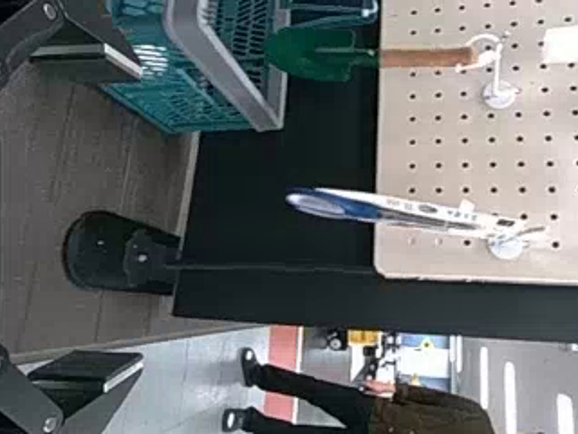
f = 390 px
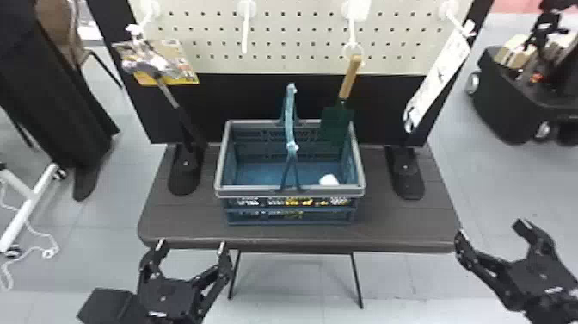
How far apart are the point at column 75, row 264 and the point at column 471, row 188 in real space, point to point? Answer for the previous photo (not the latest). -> Best guess: 409 mm.
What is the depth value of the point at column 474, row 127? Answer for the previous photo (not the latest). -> Approximately 425 mm.
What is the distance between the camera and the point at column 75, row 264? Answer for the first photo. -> Somewhere near 389 mm.
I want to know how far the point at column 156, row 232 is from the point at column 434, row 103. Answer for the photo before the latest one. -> Around 371 mm, point to point.
